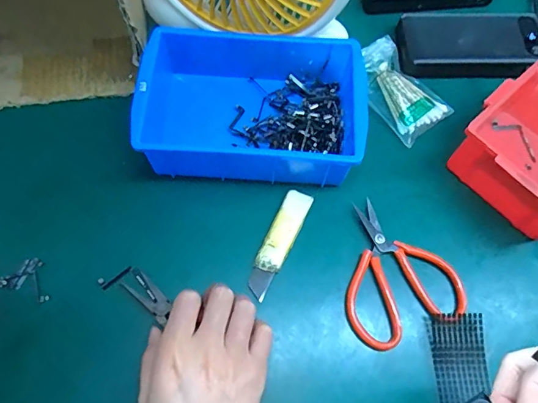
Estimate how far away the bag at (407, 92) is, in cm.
45.9
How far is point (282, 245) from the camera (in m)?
0.397
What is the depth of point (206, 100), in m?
0.384
